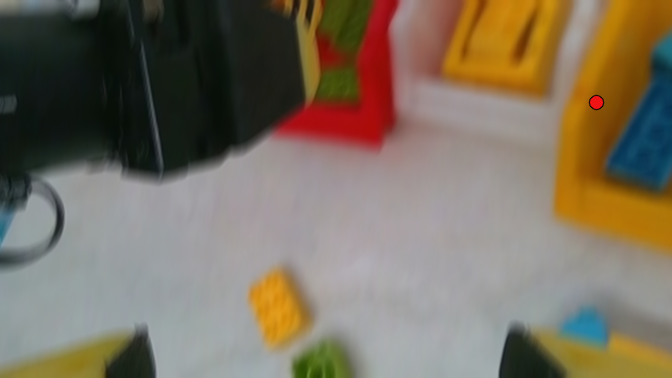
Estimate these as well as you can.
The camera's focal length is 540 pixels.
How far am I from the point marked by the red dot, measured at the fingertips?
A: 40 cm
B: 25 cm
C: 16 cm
B
